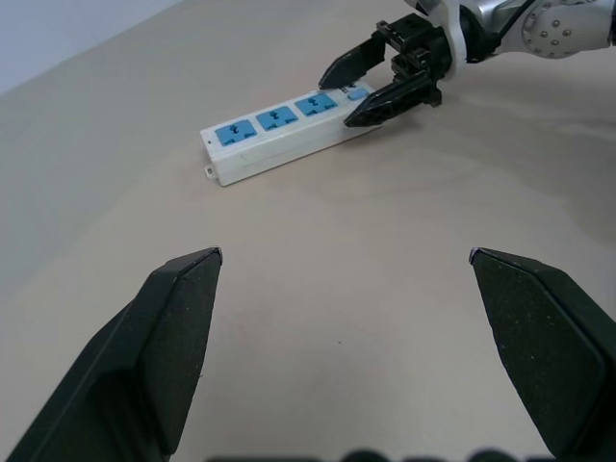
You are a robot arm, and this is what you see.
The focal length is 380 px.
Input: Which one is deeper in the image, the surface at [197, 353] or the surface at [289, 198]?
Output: I'd go with the surface at [289, 198].
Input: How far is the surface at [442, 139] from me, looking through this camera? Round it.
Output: Around 0.35 m.
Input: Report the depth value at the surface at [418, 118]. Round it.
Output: Estimated at 0.38 m.
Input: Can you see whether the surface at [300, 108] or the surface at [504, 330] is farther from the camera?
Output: The more distant is the surface at [300, 108].
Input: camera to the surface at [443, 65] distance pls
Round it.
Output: I'd say 0.33 m.
